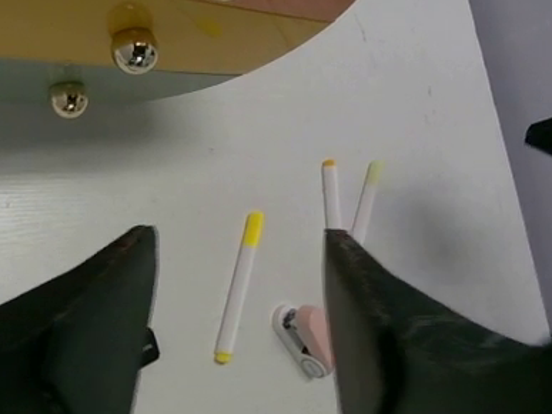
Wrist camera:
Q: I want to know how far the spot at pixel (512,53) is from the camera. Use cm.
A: ~83.3 cm
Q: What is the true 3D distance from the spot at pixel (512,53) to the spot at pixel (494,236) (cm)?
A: ~29.2 cm
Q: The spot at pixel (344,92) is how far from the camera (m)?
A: ~0.585 m
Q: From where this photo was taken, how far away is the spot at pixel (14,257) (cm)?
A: ~34.3 cm
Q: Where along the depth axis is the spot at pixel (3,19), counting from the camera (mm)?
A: ~230 mm
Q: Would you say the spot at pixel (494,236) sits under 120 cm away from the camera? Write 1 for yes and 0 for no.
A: 1
